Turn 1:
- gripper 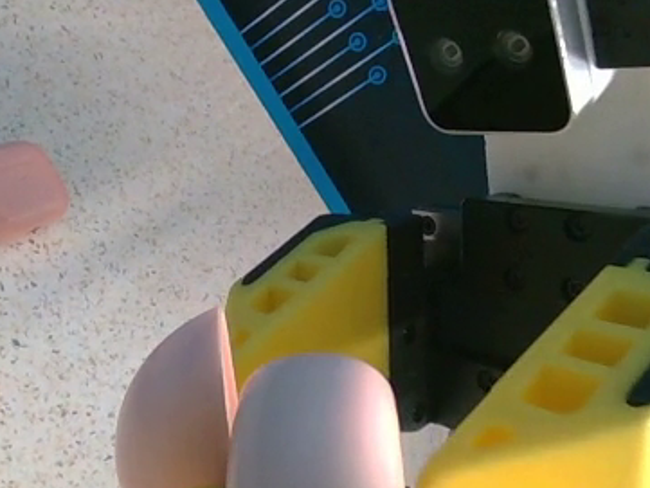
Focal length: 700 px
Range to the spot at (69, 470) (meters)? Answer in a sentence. The distance between the lens and the spot at (69, 470) is 0.303m.
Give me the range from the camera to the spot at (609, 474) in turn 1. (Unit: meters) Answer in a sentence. Looking through the camera, the spot at (609, 474) in turn 1 is about 0.103m away.
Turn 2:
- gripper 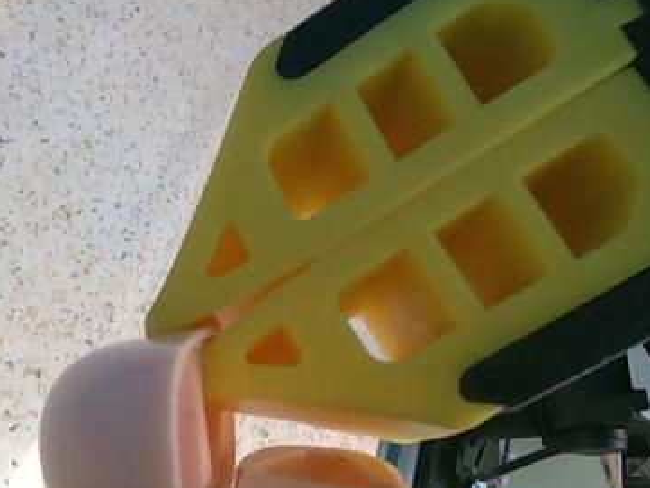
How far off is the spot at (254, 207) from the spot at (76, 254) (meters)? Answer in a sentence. The spot at (76, 254) and the spot at (254, 207) sit about 0.215m from each other.
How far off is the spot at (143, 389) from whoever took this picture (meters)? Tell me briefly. The spot at (143, 389) appears at a camera distance of 0.062m.
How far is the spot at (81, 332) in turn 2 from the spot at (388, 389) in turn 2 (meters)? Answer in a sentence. The spot at (81, 332) in turn 2 and the spot at (388, 389) in turn 2 are 0.220m apart.
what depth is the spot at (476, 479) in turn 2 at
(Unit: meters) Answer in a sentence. In camera coordinates, the spot at (476, 479) in turn 2 has a depth of 0.543m.
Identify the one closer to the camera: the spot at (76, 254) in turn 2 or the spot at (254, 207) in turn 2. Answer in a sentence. Of the spot at (76, 254) in turn 2 and the spot at (254, 207) in turn 2, the one in front from the camera's view is the spot at (254, 207) in turn 2.
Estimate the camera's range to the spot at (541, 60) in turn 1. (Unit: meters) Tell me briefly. The spot at (541, 60) in turn 1 sits 0.154m from the camera.
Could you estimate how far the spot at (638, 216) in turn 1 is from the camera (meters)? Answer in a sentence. The range from the camera to the spot at (638, 216) in turn 1 is 0.155m.
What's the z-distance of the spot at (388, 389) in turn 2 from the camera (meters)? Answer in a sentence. Seen from the camera, the spot at (388, 389) in turn 2 lies at a depth of 0.075m.
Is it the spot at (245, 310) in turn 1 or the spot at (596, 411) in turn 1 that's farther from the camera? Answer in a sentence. Between the spot at (245, 310) in turn 1 and the spot at (596, 411) in turn 1, the object deeper in the scene is the spot at (245, 310) in turn 1.
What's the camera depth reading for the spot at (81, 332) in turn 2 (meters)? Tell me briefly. The depth of the spot at (81, 332) in turn 2 is 0.269m.
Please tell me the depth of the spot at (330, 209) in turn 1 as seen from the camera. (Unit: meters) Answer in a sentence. In camera coordinates, the spot at (330, 209) in turn 1 has a depth of 0.689m.
